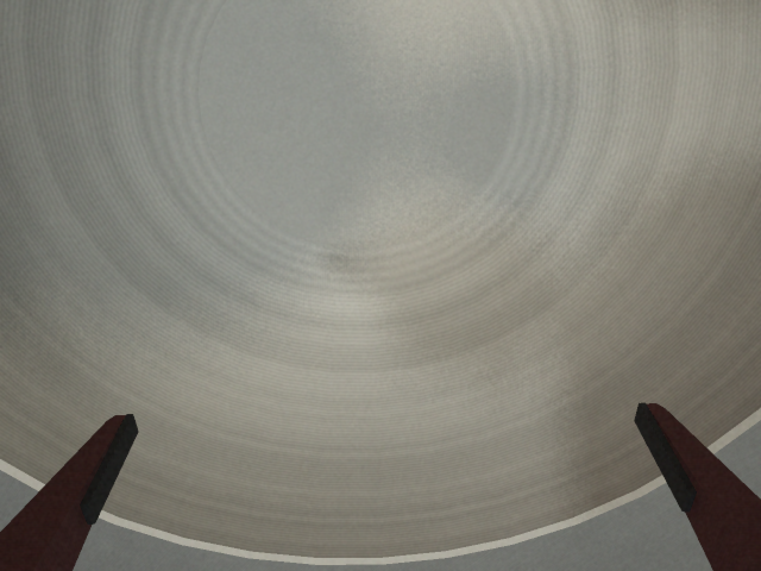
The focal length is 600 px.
Prompt: is the gripper right of the spot at pixel (303, 533)
Response: yes

Prompt: is the gripper right of the spot at pixel (744, 297)
Response: no

Prompt: is the gripper right of the spot at pixel (463, 149)
Response: no

Prompt: What is the distance that the fingertips are from the bowl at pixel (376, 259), in inches? No need to be exact. Digits only.
Response: 3

